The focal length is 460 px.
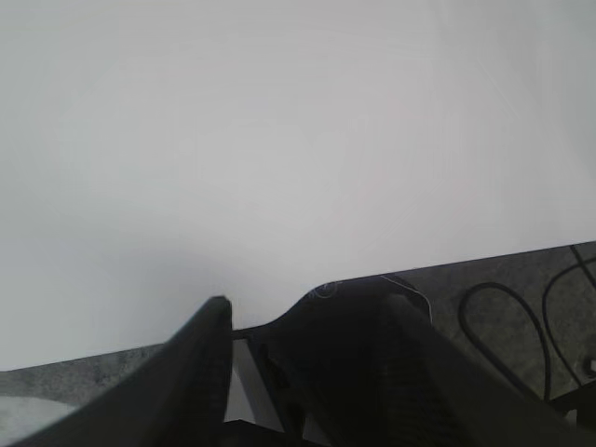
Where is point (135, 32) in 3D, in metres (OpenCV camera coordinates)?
(-0.115, -0.124, 0.326)

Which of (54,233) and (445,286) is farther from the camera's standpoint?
(445,286)

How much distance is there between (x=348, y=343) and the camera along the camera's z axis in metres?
0.811

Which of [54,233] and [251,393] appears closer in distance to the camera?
[54,233]

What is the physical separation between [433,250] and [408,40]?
176 millimetres

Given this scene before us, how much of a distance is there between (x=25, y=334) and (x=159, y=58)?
0.211 meters

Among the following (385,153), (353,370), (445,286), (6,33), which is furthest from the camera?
(445,286)

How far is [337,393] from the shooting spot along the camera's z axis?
708 mm

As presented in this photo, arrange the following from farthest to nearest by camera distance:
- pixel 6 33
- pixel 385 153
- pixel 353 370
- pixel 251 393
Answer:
pixel 251 393, pixel 353 370, pixel 385 153, pixel 6 33

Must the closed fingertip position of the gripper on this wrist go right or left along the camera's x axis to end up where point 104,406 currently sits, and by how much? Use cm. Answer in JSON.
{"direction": "left", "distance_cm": 3.3}

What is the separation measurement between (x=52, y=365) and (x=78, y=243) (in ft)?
0.365

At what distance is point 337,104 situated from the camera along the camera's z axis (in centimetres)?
36.5

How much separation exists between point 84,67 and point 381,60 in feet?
0.730

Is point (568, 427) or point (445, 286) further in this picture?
point (445, 286)

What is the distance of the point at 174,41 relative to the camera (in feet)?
1.092

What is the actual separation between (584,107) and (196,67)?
1.132 ft

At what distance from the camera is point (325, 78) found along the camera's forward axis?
0.362 meters

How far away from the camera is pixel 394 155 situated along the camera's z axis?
378 millimetres

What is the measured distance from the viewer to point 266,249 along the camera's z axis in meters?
0.352

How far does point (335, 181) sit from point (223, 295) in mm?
125

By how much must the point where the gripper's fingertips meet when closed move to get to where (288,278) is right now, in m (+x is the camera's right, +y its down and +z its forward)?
(-0.010, 0.023, 0.236)

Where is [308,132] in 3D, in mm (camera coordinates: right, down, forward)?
(8, -59, 359)

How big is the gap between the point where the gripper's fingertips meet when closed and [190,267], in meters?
0.232

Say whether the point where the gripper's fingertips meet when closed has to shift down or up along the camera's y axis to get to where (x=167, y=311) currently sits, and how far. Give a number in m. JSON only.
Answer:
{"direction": "down", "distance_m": 0.043}

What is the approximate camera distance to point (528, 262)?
1537 mm

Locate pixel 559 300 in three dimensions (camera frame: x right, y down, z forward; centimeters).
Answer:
(88.4, 31.2, 156.8)

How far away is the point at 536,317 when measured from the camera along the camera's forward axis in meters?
1.548
